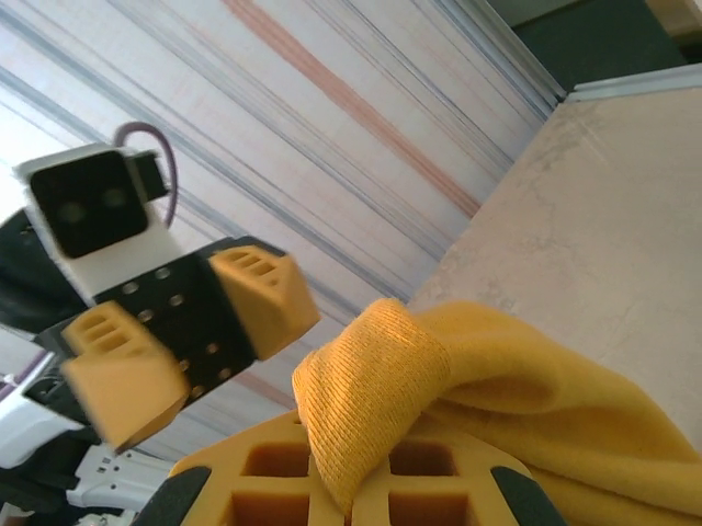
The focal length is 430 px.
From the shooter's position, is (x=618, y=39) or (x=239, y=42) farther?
(x=618, y=39)

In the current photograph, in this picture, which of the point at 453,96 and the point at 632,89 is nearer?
the point at 632,89

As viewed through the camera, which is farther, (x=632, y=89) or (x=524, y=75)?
(x=524, y=75)

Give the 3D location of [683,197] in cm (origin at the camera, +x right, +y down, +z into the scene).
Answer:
(35.7, -6.7, 45.6)

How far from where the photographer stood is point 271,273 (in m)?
0.187

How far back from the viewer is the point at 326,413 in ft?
0.220

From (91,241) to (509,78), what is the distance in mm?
779

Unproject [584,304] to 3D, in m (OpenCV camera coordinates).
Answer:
(0.264, 0.049, 0.481)

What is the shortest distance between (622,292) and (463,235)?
33.5 cm

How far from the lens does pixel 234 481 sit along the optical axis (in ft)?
0.196

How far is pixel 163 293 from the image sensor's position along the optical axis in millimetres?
211

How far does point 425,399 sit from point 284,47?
72.8 cm

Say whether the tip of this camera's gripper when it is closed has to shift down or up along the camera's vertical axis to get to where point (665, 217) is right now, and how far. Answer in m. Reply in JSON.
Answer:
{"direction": "up", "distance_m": 0.080}

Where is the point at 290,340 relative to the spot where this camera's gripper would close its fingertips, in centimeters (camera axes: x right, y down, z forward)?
(-2.5, -0.1, 8.6)

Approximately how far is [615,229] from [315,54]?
0.516 m

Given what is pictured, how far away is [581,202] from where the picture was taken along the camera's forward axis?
0.576 m

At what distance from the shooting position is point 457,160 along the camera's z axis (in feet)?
2.649

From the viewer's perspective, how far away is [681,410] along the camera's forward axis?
1.140 ft

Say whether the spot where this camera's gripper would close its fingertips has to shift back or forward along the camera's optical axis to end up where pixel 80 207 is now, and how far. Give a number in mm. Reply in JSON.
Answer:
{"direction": "forward", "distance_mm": 101}

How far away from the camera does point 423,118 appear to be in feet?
2.533

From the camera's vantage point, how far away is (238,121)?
2.313 ft

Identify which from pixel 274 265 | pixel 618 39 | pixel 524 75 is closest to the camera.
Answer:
pixel 274 265

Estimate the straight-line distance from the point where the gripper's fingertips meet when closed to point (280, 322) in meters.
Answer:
0.089

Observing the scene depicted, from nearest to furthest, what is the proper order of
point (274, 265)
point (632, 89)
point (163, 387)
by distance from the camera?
point (163, 387) < point (274, 265) < point (632, 89)

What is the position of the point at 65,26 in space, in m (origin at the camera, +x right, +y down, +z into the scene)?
(-0.408, -0.337, 0.617)

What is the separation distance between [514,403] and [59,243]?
20.0 cm
